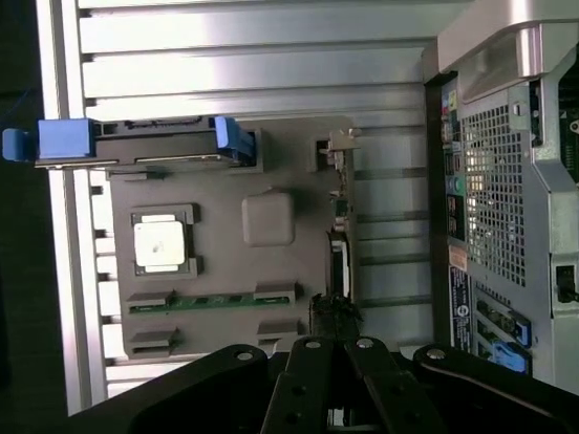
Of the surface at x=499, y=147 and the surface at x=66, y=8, the surface at x=66, y=8 is lower.
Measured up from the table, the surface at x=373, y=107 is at 0.0 centimeters.
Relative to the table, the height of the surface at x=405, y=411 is 30.5 centimeters.
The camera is 37.9 centimeters above the table.
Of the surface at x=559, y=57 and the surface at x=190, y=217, the surface at x=559, y=57 is higher.
